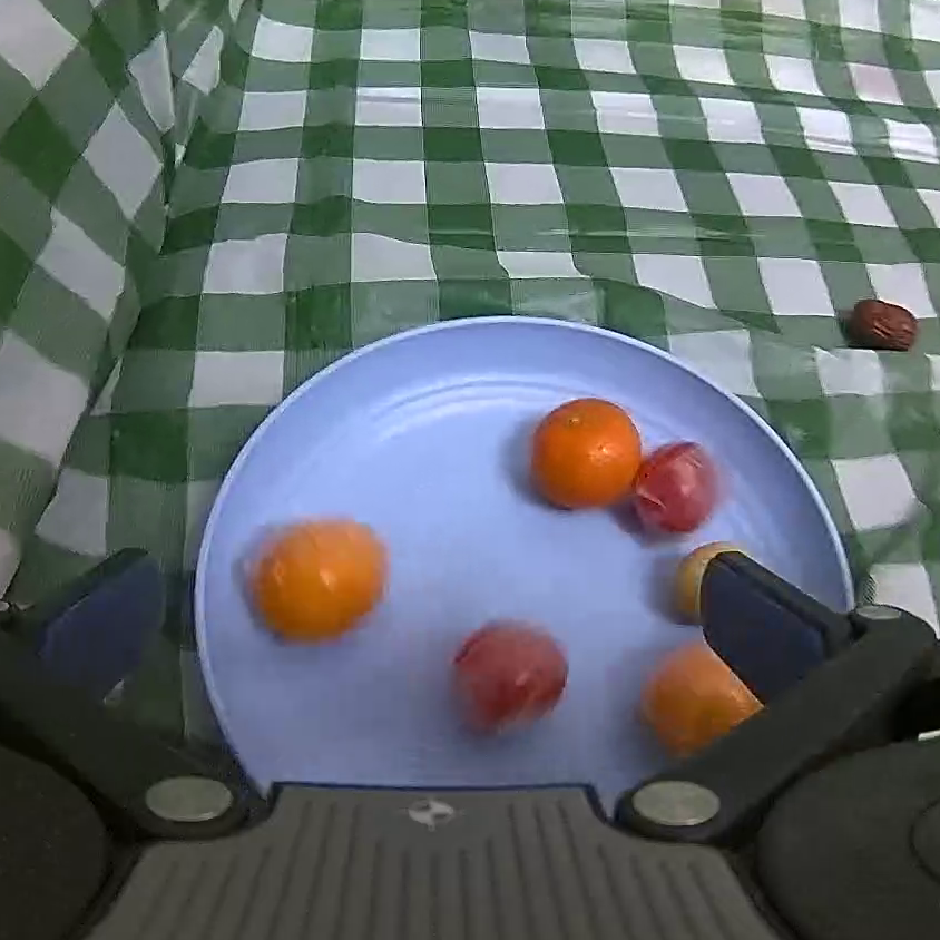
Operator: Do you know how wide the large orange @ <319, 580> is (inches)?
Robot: approx. 1.6 inches
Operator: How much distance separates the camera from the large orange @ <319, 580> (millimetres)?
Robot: approx. 216 millimetres
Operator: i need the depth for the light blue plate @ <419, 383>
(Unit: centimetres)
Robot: approx. 28.3 centimetres
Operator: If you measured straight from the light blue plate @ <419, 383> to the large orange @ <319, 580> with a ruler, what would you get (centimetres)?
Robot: approx. 8.8 centimetres
